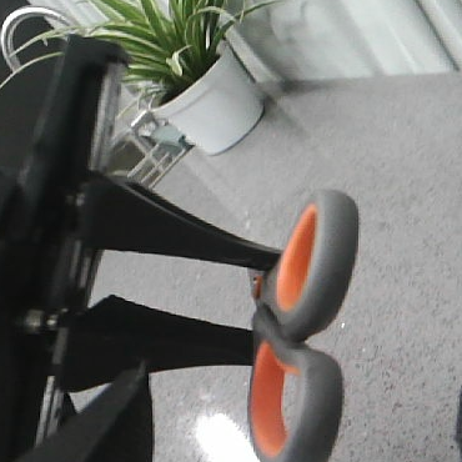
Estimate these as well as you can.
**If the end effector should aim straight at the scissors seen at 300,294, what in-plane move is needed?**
Adjust 0.2 centimetres left and 0.3 centimetres up.

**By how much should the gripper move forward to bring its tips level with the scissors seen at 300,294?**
4.4 centimetres from the fingertips.

